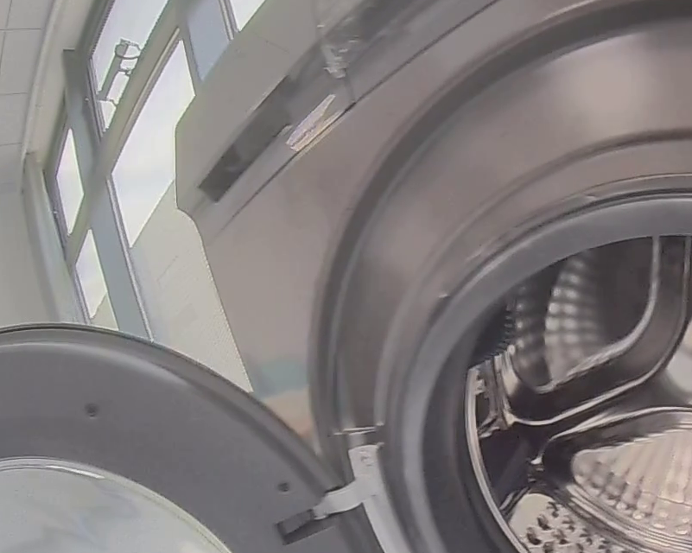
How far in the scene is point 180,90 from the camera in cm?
184.1

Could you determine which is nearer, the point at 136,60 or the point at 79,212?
the point at 136,60

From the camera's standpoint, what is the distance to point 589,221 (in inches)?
6.35

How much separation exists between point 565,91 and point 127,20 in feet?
8.330

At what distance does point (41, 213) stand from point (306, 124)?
4.347 m

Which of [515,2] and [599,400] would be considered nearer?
[515,2]

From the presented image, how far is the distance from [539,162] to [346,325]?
0.491ft

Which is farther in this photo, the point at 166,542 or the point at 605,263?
the point at 605,263

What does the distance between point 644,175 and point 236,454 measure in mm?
261

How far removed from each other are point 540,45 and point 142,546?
0.331 meters

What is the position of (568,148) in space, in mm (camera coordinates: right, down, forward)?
(88, -56, 169)

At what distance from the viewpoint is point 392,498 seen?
0.276 meters

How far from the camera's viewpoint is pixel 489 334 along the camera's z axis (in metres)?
0.262

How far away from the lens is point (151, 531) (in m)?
0.245

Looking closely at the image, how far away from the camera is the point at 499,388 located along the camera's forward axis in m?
0.542

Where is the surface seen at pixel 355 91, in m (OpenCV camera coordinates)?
(0.002, -0.096, 0.233)

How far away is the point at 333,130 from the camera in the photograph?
0.250m

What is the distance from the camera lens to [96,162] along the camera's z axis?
273.8 cm

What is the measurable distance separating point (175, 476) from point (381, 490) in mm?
134

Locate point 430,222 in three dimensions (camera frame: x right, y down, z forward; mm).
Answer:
(41, -28, 224)

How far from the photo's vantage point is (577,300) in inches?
18.05

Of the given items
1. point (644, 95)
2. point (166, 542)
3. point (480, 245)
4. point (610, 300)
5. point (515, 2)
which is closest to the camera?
point (644, 95)

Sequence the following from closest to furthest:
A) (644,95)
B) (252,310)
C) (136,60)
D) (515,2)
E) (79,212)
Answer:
(644,95) < (515,2) < (252,310) < (136,60) < (79,212)
